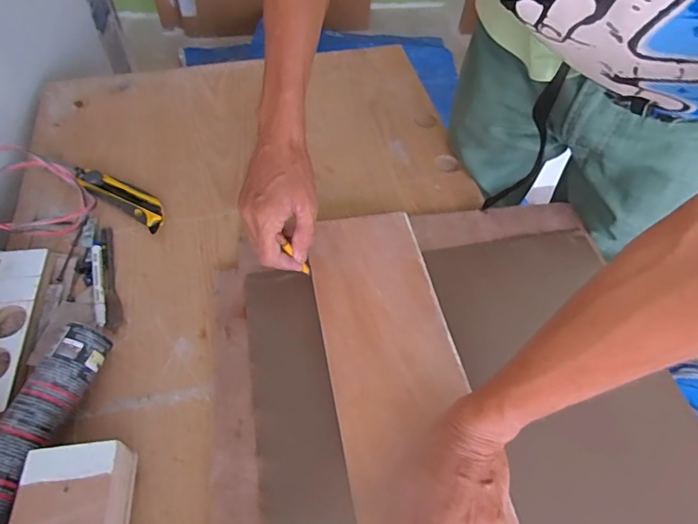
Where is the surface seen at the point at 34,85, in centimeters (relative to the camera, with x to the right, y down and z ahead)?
(-56.5, -31.7, 79.2)

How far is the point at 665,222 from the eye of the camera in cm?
24.5

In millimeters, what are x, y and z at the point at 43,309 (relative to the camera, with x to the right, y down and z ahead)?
(-329, 51, 473)

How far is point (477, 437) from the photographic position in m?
0.365

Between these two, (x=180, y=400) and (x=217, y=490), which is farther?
(x=180, y=400)

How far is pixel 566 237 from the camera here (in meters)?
0.565

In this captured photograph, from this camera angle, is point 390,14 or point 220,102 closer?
point 220,102

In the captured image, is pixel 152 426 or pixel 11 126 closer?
pixel 152 426

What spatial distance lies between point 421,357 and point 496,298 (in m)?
0.156

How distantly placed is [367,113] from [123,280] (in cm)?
43.0

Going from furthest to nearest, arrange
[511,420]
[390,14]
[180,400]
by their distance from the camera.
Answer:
1. [390,14]
2. [180,400]
3. [511,420]

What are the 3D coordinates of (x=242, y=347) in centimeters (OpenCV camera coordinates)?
(-11.1, 8.8, 46.3)

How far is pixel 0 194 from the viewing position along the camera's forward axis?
0.574 meters

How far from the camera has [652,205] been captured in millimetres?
475

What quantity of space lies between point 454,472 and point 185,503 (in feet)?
0.758

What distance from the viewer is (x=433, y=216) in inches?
22.31

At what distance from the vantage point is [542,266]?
55.7cm

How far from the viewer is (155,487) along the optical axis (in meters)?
0.392

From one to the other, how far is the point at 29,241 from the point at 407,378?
0.476 m

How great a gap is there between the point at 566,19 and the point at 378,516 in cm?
36.6

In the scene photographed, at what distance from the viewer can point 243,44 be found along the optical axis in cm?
195.1

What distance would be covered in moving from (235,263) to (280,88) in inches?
8.14

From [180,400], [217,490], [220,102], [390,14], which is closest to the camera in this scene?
[217,490]
